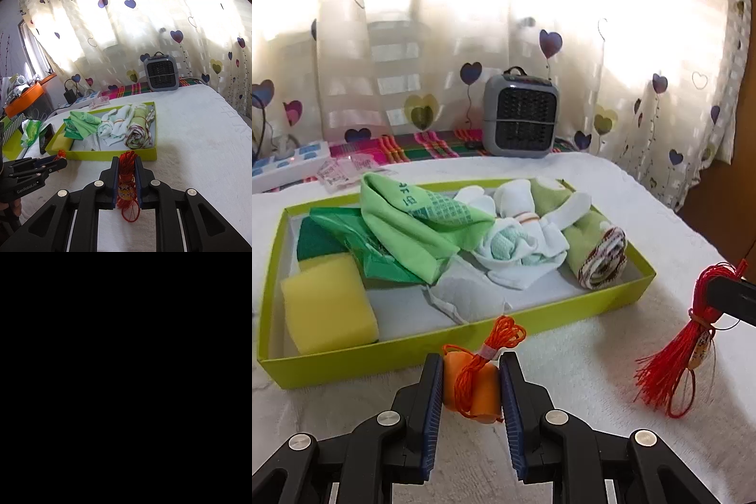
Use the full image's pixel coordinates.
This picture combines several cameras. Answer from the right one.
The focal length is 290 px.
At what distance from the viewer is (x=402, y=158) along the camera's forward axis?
1.327ft

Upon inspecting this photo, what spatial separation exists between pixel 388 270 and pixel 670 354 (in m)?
0.183

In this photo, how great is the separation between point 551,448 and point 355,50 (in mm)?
496

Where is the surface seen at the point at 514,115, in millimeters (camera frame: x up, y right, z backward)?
(203, 21, -407)

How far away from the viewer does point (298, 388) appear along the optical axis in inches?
5.00

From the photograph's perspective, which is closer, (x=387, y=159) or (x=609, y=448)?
(x=609, y=448)

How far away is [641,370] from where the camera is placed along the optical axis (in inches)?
7.38

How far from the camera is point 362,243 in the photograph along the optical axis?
0.505ft

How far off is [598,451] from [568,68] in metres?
0.638

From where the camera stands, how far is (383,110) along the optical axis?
0.425m

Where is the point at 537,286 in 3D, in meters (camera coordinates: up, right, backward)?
(-0.026, 0.025, -0.222)

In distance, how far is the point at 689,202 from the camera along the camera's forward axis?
890 millimetres

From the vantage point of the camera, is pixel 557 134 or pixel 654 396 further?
pixel 557 134

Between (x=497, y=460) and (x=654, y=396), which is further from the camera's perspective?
(x=654, y=396)

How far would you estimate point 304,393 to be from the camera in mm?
127

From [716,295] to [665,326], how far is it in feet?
0.328

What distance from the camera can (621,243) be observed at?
0.214 metres
